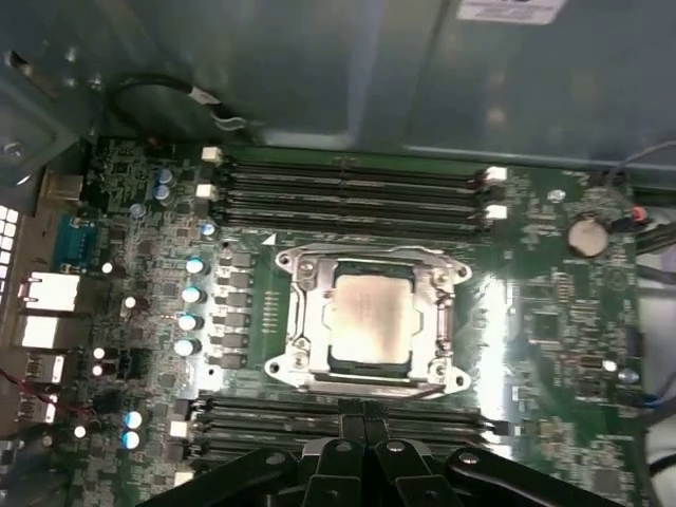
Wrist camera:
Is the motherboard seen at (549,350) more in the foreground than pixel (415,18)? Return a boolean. False
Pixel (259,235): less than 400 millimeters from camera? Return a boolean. True
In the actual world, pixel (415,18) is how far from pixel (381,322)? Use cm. roughly 13.5 centimeters
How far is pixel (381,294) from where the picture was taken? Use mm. It's roughly 215 millimeters from the lens.
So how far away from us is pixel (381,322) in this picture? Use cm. Somewhere near 21.3 centimeters.
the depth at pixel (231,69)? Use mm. Maybe 175 millimeters.
